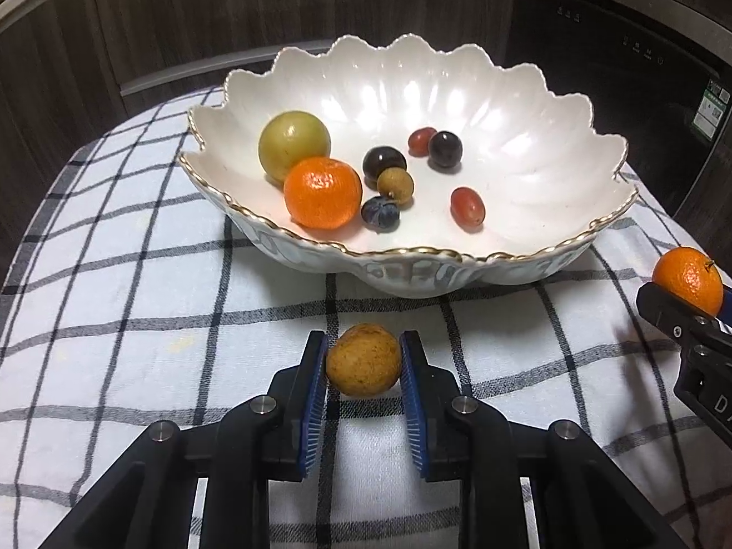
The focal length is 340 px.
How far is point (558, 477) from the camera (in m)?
0.05
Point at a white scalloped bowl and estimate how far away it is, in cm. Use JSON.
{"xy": [550, 185], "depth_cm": 21.0}
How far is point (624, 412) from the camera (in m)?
0.12
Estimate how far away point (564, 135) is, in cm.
21.6
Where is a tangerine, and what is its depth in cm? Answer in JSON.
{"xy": [322, 190], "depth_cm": 17.2}
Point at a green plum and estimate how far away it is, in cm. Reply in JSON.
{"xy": [290, 138], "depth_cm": 19.0}
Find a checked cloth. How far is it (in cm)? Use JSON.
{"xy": [137, 311], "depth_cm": 16.3}
